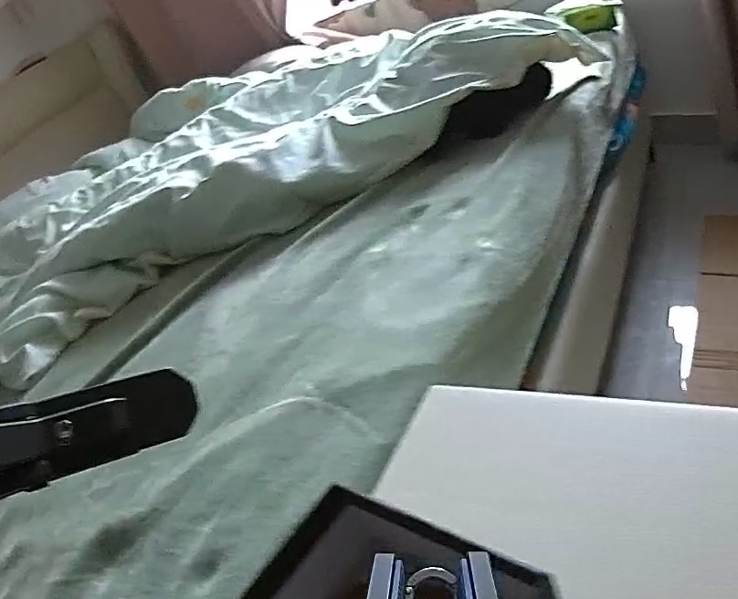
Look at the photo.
[request] Which is nearest the camera out of the box near column 270, row 584 and the point at column 723, row 1?
[reply] the box near column 270, row 584
[request] The box near column 270, row 584 and the point at column 651, row 566: distance?
[reply] roughly 0.159 m
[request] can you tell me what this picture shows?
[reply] it shows an unmade bed with pale green bedding, with a white surface and some dark gripper parts in the foreground.
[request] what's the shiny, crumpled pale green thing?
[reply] it's a blanket or duvet bunched up on a bed.
[request] Is the point at column 225, row 339 more than 1 m from where the picture was taken?
[reply] no
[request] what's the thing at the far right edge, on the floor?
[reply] it looks like a piece of brown cardboard, maybe a box.
